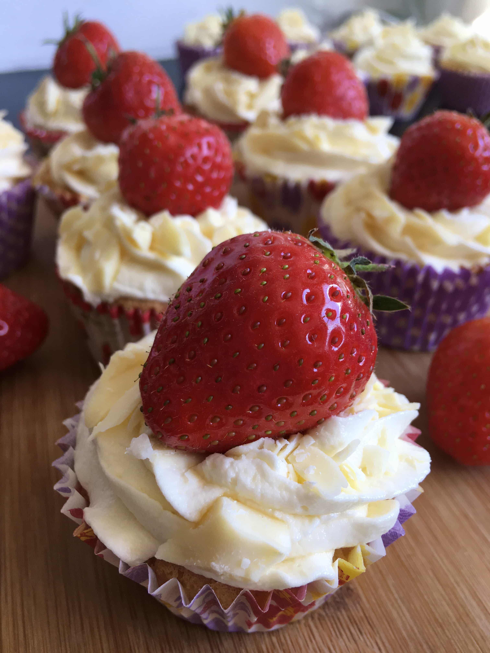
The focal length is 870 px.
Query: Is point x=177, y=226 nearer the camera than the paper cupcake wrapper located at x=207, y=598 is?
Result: no
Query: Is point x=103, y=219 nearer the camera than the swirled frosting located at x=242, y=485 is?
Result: no
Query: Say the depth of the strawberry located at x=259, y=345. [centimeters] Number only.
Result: 15.2
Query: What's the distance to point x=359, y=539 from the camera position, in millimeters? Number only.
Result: 163
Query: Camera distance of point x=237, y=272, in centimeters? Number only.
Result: 15.5
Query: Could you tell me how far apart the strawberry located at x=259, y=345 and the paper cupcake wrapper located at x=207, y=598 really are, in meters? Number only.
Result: 0.050
